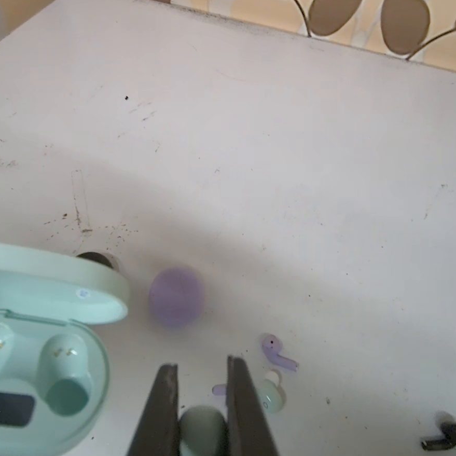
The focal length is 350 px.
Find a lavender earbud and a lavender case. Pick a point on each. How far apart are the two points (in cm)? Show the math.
Lavender earbud: at (276, 354), depth ≈ 29.5 cm
Lavender case: at (174, 296), depth ≈ 30.7 cm
Difference across the image ≈ 9.7 cm
Depth difference = 30.7 - 29.5 = 1.2 cm
Straight-line distance = √(difference across the image² + depth difference²) = √(9.7² + 1.2²) = 9.8 cm
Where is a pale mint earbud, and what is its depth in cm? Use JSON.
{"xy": [201, 447], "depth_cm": 7.7}
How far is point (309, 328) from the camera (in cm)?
31.0
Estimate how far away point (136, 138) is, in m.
0.45
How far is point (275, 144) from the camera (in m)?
0.44
